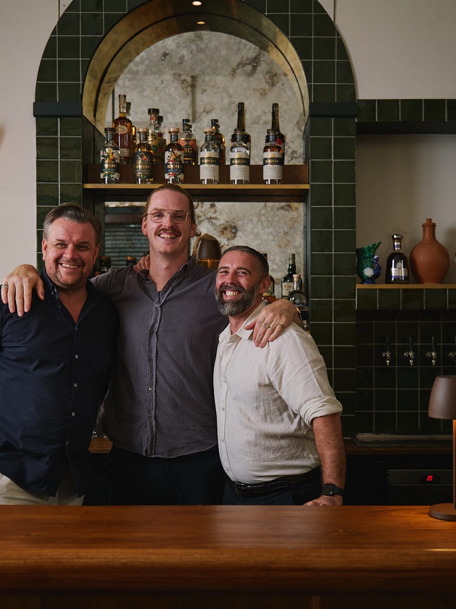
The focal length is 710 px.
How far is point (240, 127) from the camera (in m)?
3.858
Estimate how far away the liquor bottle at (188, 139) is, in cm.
382.0
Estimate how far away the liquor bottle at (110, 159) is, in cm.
367.0
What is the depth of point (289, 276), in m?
3.936
